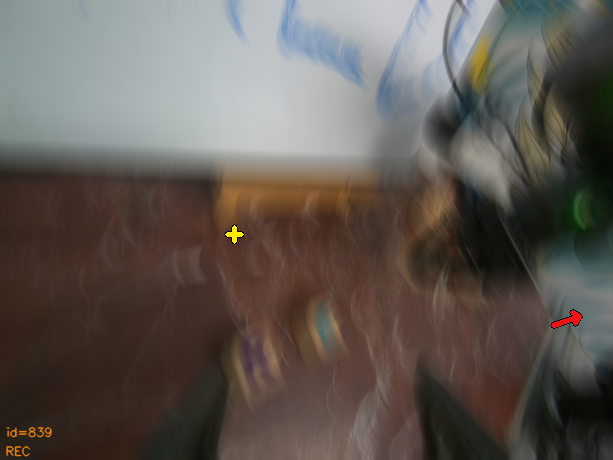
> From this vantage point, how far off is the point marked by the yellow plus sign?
~249 millimeters.
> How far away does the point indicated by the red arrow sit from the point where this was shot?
~569 millimeters.
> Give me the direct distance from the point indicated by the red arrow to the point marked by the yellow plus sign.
~804 millimeters.
